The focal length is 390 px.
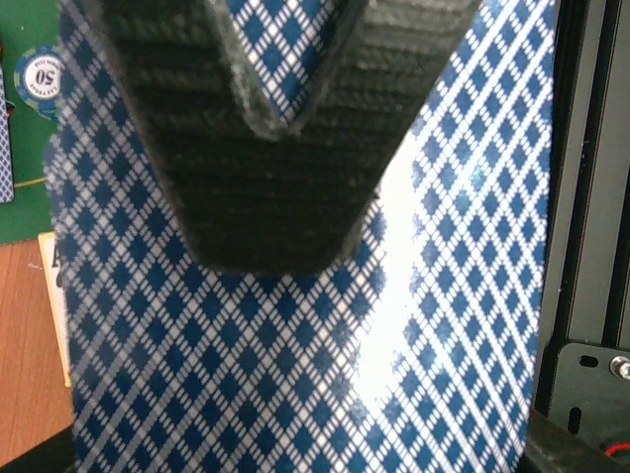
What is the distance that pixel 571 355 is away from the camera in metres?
0.223

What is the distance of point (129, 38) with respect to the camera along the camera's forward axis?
0.103ft

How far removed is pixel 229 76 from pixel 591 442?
0.282 meters

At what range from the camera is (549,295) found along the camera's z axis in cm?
23.6

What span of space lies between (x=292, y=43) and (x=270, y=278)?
0.090 feet

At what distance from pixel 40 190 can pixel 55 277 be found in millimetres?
63

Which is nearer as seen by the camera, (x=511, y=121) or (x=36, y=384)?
(x=511, y=121)

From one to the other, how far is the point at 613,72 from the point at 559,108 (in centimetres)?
3.5

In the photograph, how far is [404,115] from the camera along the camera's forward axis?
0.038 m

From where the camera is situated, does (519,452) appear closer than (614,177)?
Yes

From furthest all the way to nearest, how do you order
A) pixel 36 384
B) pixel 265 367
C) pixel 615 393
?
1. pixel 36 384
2. pixel 615 393
3. pixel 265 367

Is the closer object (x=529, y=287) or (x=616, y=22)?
(x=529, y=287)

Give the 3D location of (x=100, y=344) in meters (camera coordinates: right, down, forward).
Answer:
(-0.027, 0.014, 0.049)

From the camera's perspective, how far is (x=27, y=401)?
244mm

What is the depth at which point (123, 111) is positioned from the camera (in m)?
0.046

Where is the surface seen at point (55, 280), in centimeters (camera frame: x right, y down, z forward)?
(-15.2, 2.6, 22.4)

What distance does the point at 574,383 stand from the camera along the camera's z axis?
0.222 meters

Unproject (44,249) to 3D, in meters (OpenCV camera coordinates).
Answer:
(-0.160, 0.008, 0.225)

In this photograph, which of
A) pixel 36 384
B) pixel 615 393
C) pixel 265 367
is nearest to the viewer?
pixel 265 367

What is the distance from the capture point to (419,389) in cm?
4.9

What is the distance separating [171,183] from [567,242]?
0.856 feet

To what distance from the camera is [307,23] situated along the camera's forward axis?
4.4 cm
